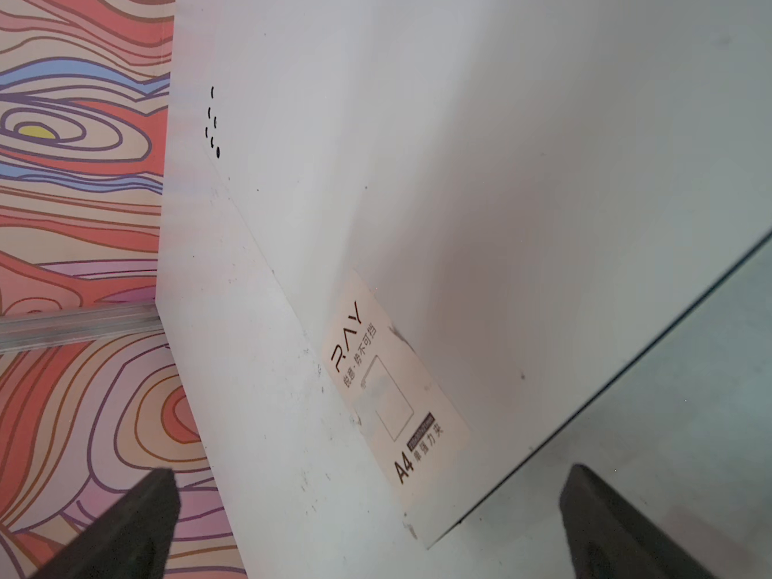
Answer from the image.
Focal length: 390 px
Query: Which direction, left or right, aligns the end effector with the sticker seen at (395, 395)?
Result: My answer: right.
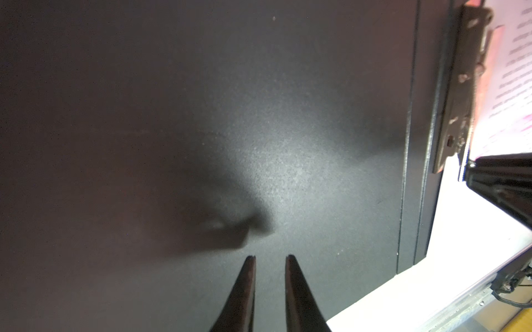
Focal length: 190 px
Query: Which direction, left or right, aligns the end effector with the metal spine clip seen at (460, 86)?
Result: My answer: right.
